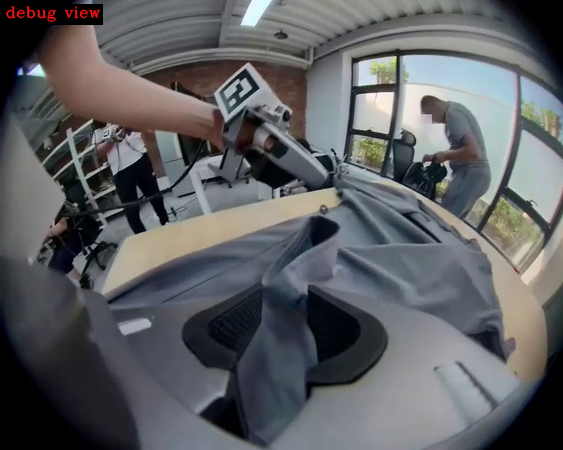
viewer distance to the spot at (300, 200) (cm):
30
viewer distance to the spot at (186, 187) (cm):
205
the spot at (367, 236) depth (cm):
21
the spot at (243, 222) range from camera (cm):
24
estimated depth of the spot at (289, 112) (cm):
15
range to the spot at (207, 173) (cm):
233
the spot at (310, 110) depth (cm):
245
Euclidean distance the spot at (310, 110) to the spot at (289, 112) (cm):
338
